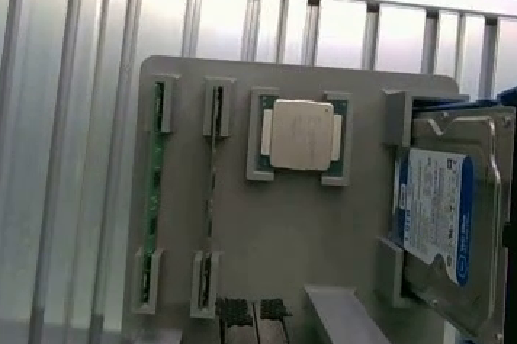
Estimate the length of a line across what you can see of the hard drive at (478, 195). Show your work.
True size ~ 10.0 cm
Edges: (472, 341), (483, 107)
Apparent size = sqrt((483 - 472)**2 + (341 - 107)**2) = 234 px
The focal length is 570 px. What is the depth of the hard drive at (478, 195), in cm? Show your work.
Depth = focal length * true size / apparent size = 570 * 10.0 / 234 = 24.4 cm
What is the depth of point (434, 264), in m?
0.285
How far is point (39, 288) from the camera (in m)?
0.369
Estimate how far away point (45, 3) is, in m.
0.379
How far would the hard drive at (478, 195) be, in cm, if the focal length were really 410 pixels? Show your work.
Depth = focal length * true size / apparent size = 410 * 10.0 / 234 = 17.5 cm
